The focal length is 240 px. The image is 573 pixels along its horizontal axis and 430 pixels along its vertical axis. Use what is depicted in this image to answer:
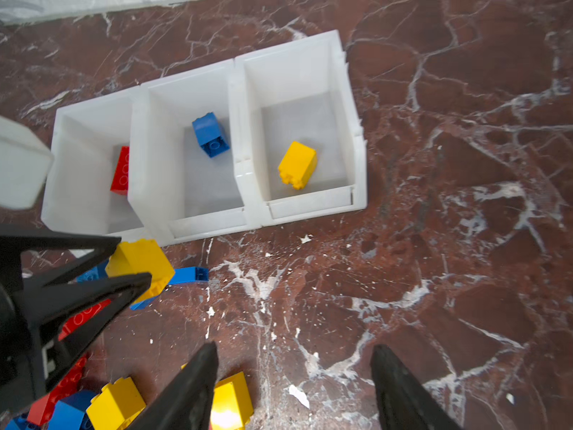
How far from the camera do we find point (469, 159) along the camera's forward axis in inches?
11.23

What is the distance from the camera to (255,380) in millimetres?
270

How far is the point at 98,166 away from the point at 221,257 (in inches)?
8.85

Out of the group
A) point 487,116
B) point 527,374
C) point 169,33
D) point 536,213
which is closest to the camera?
point 527,374

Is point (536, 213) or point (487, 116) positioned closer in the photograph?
point (536, 213)

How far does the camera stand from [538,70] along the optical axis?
296 millimetres

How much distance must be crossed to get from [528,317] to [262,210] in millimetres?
289

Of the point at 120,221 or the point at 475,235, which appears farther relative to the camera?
the point at 120,221

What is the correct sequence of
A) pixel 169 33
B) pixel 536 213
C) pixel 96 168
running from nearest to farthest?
1. pixel 536 213
2. pixel 96 168
3. pixel 169 33

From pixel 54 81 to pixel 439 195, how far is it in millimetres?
667

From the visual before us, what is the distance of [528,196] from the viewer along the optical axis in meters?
0.264

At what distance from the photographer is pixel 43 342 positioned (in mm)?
125

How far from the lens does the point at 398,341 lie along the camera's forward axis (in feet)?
0.832

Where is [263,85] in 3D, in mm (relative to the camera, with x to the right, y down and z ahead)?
(-30, -157, 316)

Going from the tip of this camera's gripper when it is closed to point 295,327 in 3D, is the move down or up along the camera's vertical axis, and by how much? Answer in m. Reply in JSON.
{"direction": "down", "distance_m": 0.069}

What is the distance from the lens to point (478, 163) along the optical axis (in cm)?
28.2

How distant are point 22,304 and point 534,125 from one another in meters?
0.470

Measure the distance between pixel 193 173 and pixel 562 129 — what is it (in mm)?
457

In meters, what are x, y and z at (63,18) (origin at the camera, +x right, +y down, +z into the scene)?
(-0.450, -0.371, 0.500)

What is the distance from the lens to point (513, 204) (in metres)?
0.265

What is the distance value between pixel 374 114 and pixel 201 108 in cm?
23.6

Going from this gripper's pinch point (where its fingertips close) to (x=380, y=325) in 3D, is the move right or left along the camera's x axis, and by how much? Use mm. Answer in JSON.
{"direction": "right", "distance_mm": 101}

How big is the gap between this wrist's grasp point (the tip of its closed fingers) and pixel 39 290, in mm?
134

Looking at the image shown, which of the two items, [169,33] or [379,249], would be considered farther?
[169,33]

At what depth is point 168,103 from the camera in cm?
32.2

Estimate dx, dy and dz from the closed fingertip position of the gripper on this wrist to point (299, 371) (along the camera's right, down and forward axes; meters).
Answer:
(0.014, 0.109, 0.170)

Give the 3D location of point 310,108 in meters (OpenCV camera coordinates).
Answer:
(0.033, -0.138, 0.339)
